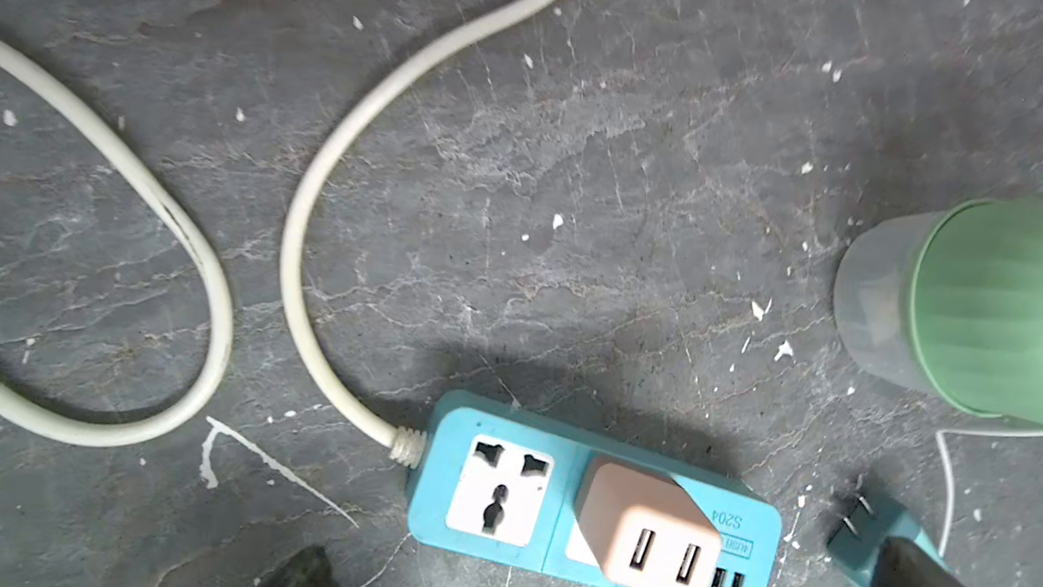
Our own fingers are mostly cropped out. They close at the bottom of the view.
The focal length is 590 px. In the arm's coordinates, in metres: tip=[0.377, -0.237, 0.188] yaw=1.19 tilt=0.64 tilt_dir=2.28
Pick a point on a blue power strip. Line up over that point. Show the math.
Blue power strip: pixel (469, 419)
Spot straight below the gripper: (487, 420)
Offset right in the image ≈ -0.007 m
Offset up in the image ≈ 0.001 m
Image right, in the arm's axes = (cos(yaw), sin(yaw)) = (cos(1.19), sin(1.19)) = (0.372, 0.928)
Image up, in the arm's axes = (-sin(yaw), cos(yaw)) = (-0.928, 0.372)
Move = offset right × image right + offset up × image up = -0.007 × (0.372, 0.928) + 0.001 × (-0.928, 0.372) = (-0.004, -0.006) m
Target = tip + move = (0.377, -0.237) + (-0.004, -0.006) = (0.373, -0.243) m
Distance to move = √((-0.004)² + (-0.006)²) = 0.007 m
Lined up already (within 0.02 m)? 0.007 < 0.02, so yes
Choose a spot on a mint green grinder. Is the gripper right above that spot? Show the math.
Mint green grinder: pixel (1003, 305)
Spot straight below the gripper: (487, 420)
Offset right in the image ≈ 0.183 m
Offset up in the image ≈ 0.040 m
Image right, in the arm's axes = (cos(yaw), sin(yaw)) = (cos(1.19), sin(1.19)) = (0.372, 0.928)
Image up, in the arm's axes = (-sin(yaw), cos(yaw)) = (-0.928, 0.372)
Move = offset right × image right + offset up × image up = 0.183 × (0.372, 0.928) + 0.040 × (-0.928, 0.372) = (0.031, 0.185) m
Target = tip + move = (0.377, -0.237) + (0.031, 0.185) = (0.408, -0.052) m
Distance to move = √(0.031² + 0.185²) = 0.188 m
Lined up (within 0.02 m)? 0.188 ≥ 0.02, so no
